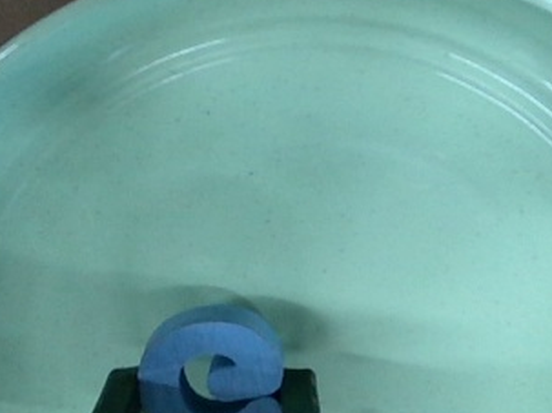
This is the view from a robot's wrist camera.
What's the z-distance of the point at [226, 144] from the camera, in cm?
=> The camera is separated from the point at [226, 144] by 15.1 cm.
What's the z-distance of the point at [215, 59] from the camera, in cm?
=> The point at [215, 59] is at a depth of 14.3 cm.
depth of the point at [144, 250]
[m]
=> The camera is separated from the point at [144, 250] by 0.158 m.
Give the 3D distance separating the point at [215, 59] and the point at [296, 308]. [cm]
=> The 3D distance between the point at [215, 59] and the point at [296, 308] comes to 5.9 cm.
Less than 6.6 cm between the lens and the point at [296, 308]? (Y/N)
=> N.
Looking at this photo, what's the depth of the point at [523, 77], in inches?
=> The estimated depth of the point at [523, 77] from the camera is 5.6 in.
